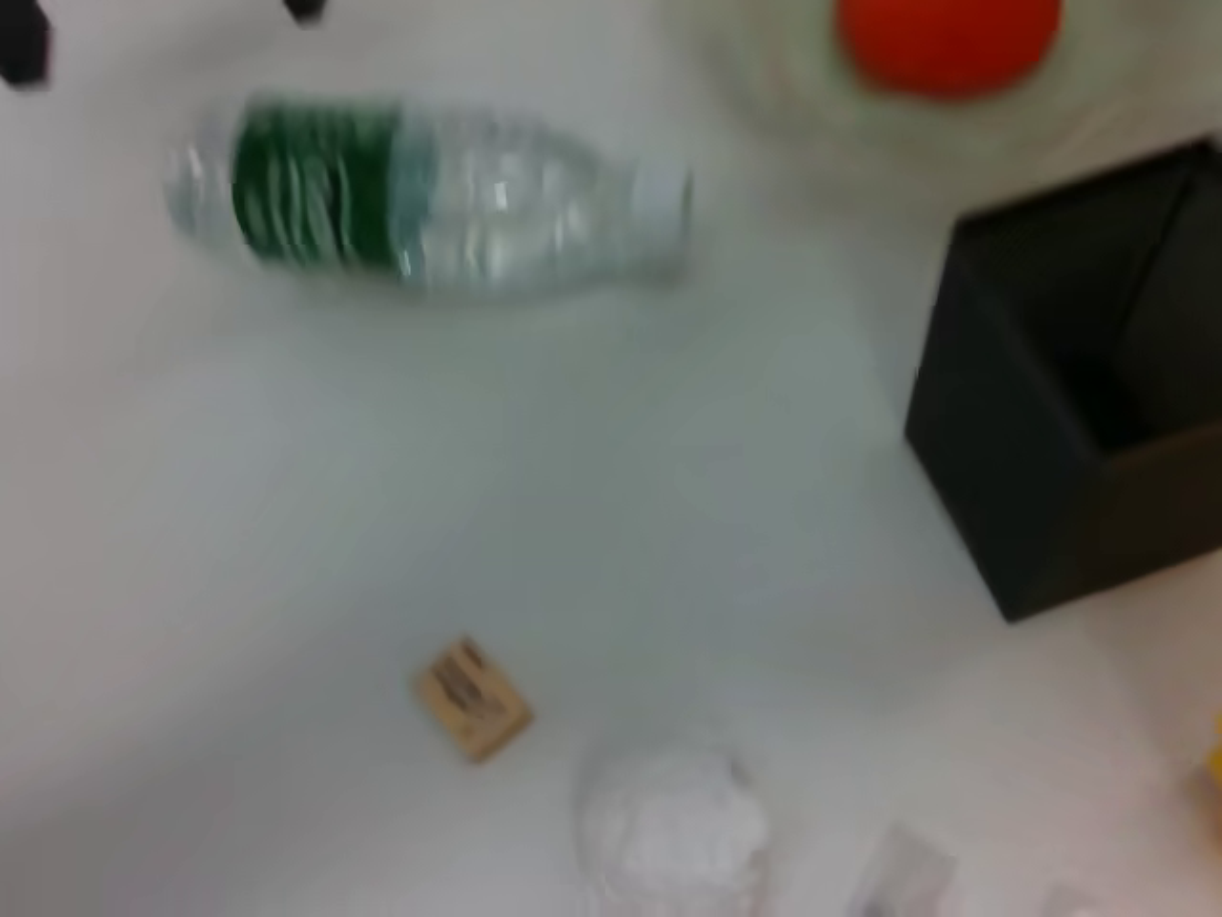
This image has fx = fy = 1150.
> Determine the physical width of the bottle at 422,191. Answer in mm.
The breadth of the bottle at 422,191 is about 71 mm.
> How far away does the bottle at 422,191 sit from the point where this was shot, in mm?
The camera sees the bottle at 422,191 at a depth of 419 mm.
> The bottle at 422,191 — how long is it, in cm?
The real-world length of the bottle at 422,191 comes to approximately 19.8 cm.
